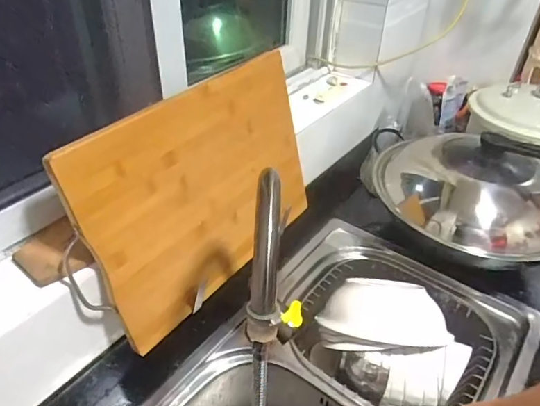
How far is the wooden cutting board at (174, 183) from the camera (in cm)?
62.2
